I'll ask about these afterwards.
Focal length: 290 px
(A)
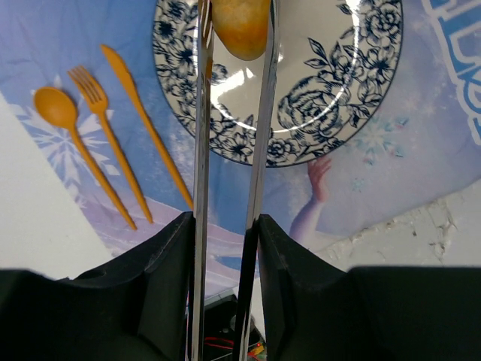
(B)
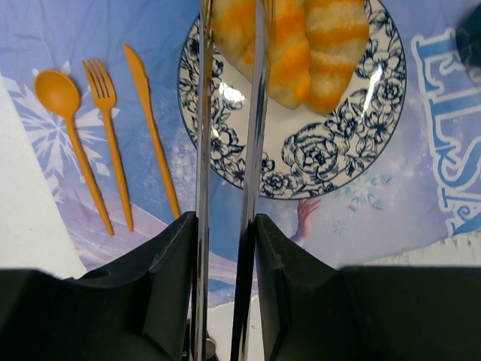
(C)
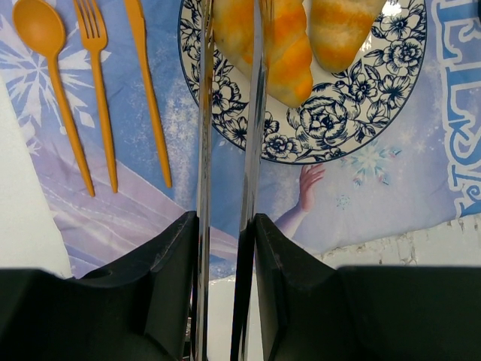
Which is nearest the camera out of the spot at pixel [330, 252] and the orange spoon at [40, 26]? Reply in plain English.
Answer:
Of the two, the spot at pixel [330, 252] and the orange spoon at [40, 26], the one nearest the camera is the orange spoon at [40, 26].
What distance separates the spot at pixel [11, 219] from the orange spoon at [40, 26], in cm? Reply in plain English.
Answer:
The segment joining the spot at pixel [11, 219] and the orange spoon at [40, 26] has a length of 18.4 cm.
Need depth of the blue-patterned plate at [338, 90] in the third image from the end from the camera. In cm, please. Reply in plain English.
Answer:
The camera is separated from the blue-patterned plate at [338, 90] in the third image from the end by 27.1 cm.
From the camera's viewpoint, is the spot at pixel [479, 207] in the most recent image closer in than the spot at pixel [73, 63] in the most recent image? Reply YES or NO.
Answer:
NO.
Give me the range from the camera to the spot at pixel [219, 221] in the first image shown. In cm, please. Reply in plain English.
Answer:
Relative to the camera, the spot at pixel [219, 221] in the first image shown sits at a depth of 32.8 cm.
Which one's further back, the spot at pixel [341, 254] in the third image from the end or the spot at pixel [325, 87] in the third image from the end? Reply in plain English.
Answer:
Given the spot at pixel [341, 254] in the third image from the end and the spot at pixel [325, 87] in the third image from the end, the farther one from the lens is the spot at pixel [341, 254] in the third image from the end.
